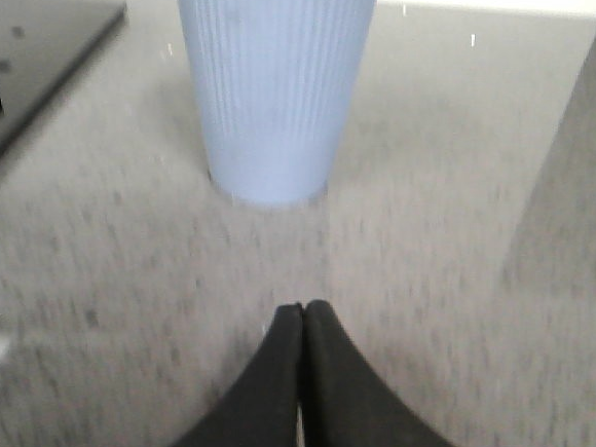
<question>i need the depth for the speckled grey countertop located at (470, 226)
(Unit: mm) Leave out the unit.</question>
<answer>223</answer>
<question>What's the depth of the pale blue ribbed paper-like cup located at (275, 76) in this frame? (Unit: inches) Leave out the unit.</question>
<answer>6.9</answer>
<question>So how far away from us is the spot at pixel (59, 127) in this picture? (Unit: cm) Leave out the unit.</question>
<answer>26.1</answer>
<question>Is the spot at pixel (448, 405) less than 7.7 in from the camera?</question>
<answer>yes</answer>
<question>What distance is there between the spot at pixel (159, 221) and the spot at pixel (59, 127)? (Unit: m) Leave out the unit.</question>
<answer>0.098</answer>
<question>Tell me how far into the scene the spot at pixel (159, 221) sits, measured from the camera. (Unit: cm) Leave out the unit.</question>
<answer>20.8</answer>
